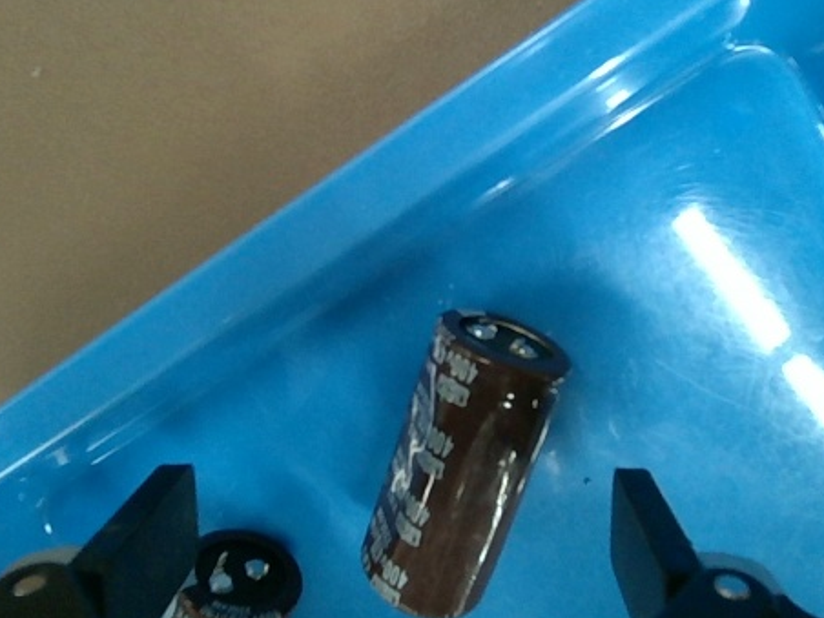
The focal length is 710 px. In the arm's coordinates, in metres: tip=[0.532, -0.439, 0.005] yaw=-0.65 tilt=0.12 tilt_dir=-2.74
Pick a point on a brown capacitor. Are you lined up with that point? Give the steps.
Brown capacitor: pixel (465, 465)
Where the gripper would land: (404, 506)
Gap right in the image: about 0.015 m
Gap up in the image: about 0.021 m
Image right, in the arm's axes = (cos(yaw), sin(yaw)) = (cos(-0.65), sin(-0.65)) = (0.796, -0.605)
Image up, in the arm's axes = (-sin(yaw), cos(yaw)) = (0.605, 0.796)
Move = gap right * image right + gap up * image up = 0.015 * (0.796, -0.605) + 0.021 * (0.605, 0.796) = (0.025, 0.008) m
Target = tip + move = (0.532, -0.439) + (0.025, 0.008) = (0.557, -0.431) m
Distance to move = sqrt(0.025^2 + 0.008^2) = 0.026 m
Lined up (within 0.02 m)? 0.026 >= 0.02, so no
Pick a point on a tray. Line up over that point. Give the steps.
Tray: pixel (407, 186)
Where the gripper would land: (404, 506)
Gap right in the image: about 0.005 m
Gap up in the image: about 0.077 m
Image right, in the arm's axes = (cos(yaw), sin(yaw)) = (cos(-0.65), sin(-0.65)) = (0.796, -0.605)
Image up, in the arm's axes = (-sin(yaw), cos(yaw)) = (0.605, 0.796)
Move = gap right * image right + gap up * image up = 0.005 * (0.796, -0.605) + 0.077 * (0.605, 0.796) = (0.051, 0.058) m
Target = tip + move = (0.532, -0.439) + (0.051, 0.058) = (0.583, -0.381) m
Distance to move = sqrt(0.051^2 + 0.058^2) = 0.077 m
Lined up already (within 0.02 m)? 0.077 >= 0.02, so no
